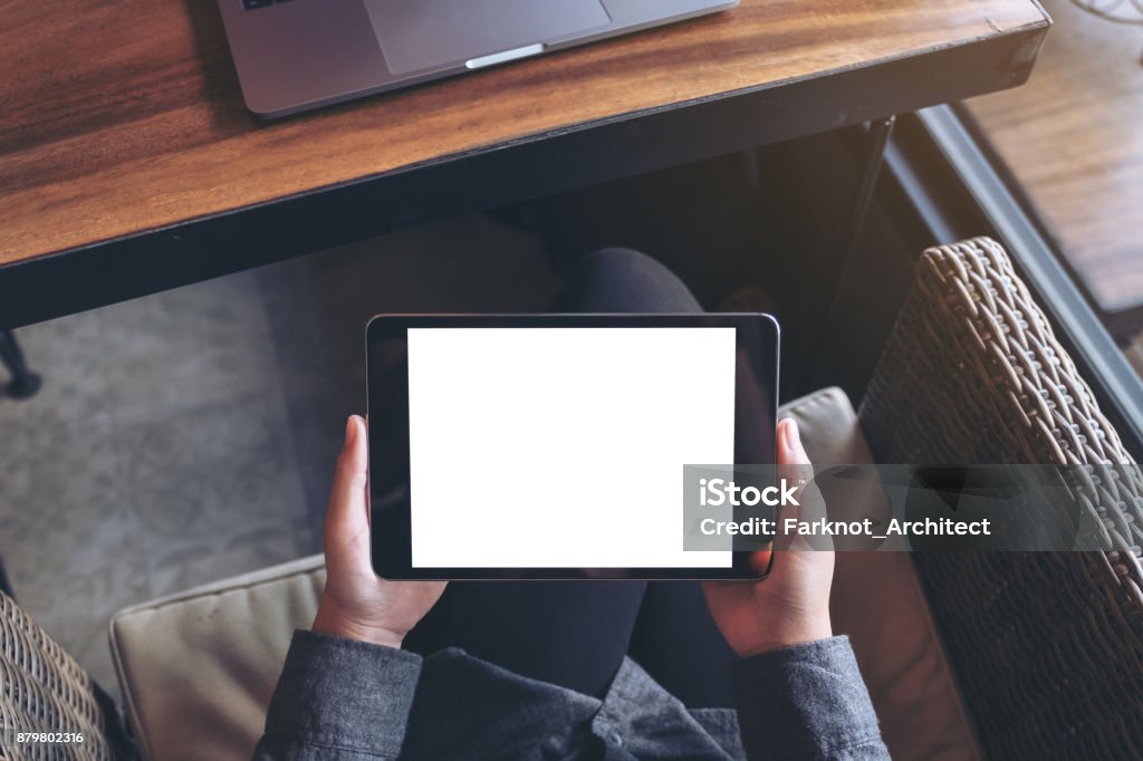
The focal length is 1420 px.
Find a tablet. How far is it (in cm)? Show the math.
Position in the image: (558, 441)
Edge pixels: (370, 465), (774, 411)
Size in the image = sqrt((774 - 370)**2 + (465 - 411)**2) = 408 px
Real size ~ 21.4 cm
Depth = focal length * real size / size in the image = 1420 * 21.4 / 408 = 74.5 cm
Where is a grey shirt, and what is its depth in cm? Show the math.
Position in the image: (556, 718)
Edge pixels: (272, 704), (875, 718)
Size in the image = sqrt((875 - 272)**2 + (718 - 704)**2) = 603 px
Real size ~ 31.5 cm
Depth = focal length * real size / size in the image = 1420 * 31.5 / 603 = 74.2 cm
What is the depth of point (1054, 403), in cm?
70.1
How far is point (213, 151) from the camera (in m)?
0.766
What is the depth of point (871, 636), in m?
0.803
